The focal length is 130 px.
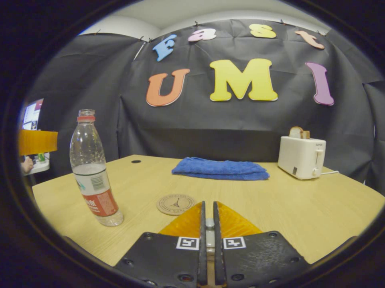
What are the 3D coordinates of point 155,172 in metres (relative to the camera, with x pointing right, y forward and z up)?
(-0.156, 0.502, -0.134)

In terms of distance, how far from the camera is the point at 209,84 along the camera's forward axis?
0.66m

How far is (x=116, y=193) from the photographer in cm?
30.3

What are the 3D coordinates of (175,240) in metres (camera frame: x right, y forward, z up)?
(-0.015, 0.062, -0.072)

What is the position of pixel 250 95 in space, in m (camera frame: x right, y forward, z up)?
(0.289, 0.566, 0.289)

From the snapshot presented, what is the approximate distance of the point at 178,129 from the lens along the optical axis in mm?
725

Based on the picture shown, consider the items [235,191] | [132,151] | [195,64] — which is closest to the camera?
[235,191]

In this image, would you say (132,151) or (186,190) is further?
(132,151)

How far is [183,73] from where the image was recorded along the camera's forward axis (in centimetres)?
73.2

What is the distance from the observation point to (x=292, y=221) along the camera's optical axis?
14.3 centimetres

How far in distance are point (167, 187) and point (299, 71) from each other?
35.14 inches

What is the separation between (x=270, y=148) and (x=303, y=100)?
1.121 feet

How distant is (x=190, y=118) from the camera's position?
27.52 inches

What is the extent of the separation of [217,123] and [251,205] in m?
0.49

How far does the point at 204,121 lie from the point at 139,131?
0.47m

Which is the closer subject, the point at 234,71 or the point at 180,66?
the point at 234,71

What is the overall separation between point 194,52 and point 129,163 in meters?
0.94

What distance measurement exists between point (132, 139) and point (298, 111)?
1058mm

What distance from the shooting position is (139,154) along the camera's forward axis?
0.88 meters

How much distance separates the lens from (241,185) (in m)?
0.37

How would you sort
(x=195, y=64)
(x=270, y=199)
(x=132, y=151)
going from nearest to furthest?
(x=270, y=199)
(x=195, y=64)
(x=132, y=151)

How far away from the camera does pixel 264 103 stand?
537 mm

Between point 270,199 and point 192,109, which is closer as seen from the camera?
point 270,199
